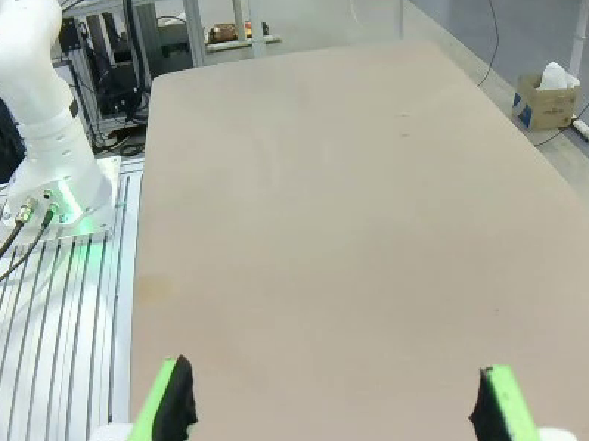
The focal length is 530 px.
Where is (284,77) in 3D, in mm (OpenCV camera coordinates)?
(-20, -277, 999)

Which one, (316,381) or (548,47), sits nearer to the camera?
(316,381)

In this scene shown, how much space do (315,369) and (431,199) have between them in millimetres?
298

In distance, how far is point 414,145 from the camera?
0.788 meters

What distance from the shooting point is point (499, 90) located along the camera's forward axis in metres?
2.686

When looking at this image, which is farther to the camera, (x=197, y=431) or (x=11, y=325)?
(x=11, y=325)

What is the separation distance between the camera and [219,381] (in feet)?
1.663

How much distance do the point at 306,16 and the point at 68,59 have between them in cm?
214.0

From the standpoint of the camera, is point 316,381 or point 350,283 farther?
point 350,283

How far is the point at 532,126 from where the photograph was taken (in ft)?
7.591

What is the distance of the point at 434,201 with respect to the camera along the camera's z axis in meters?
0.687

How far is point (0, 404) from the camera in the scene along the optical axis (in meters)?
0.643

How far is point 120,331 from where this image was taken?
2.420 feet

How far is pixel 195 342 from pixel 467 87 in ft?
2.220

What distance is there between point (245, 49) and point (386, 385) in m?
2.917

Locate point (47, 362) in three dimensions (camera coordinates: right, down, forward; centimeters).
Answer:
(-36.1, 21.0, 70.1)

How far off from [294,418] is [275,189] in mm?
348

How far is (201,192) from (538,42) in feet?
10.569

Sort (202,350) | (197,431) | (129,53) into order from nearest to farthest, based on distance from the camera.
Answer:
1. (197,431)
2. (202,350)
3. (129,53)

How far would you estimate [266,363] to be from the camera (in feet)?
1.702

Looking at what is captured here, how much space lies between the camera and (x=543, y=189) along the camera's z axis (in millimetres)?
683

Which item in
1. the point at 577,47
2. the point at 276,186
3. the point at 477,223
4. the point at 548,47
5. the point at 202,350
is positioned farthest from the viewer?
the point at 548,47

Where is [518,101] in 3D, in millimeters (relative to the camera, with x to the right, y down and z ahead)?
(1096, -578, 2378)
